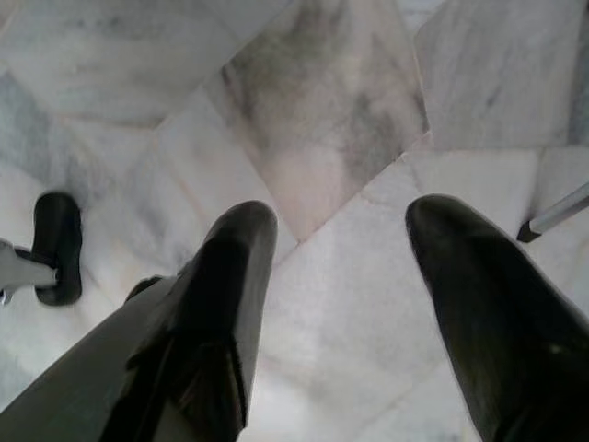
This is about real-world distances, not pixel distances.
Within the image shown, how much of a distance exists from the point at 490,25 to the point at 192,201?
586 mm

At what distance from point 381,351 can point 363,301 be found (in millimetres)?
96

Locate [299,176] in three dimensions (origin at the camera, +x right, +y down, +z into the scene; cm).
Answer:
(1.1, -6.5, 63.3)

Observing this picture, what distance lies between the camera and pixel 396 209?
0.639 meters

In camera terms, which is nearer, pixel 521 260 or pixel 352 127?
pixel 521 260

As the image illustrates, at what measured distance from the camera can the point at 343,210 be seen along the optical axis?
0.639m

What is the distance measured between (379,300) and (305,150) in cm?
29.0

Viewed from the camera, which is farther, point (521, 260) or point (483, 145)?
point (483, 145)

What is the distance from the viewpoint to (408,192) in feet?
2.093

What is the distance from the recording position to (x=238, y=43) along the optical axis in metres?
0.620

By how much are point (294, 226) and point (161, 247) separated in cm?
22.8

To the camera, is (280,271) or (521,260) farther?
(280,271)

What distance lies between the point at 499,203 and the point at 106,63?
2.314 ft

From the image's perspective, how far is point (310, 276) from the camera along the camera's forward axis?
644 millimetres

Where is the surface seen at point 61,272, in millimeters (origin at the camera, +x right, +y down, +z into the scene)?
(-373, 93, 597)

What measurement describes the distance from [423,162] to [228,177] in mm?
333

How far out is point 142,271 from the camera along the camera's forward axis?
631 mm

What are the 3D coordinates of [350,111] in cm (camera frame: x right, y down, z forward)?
(9.6, -17.3, 63.0)

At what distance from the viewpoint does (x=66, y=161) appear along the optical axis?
620mm

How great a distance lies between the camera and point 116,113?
61.9 cm

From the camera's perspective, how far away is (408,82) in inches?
24.80
